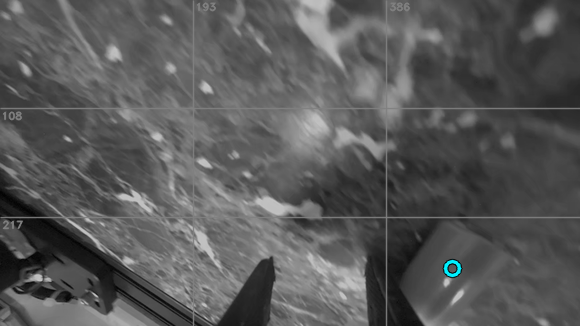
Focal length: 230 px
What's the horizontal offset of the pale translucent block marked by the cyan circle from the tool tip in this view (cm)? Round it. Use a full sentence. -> The lateral move that lines the hand up with the pale translucent block marked by the cyan circle is 5cm to the right.
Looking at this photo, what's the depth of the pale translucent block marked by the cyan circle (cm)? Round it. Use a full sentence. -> The pale translucent block marked by the cyan circle is at a depth of 8cm.
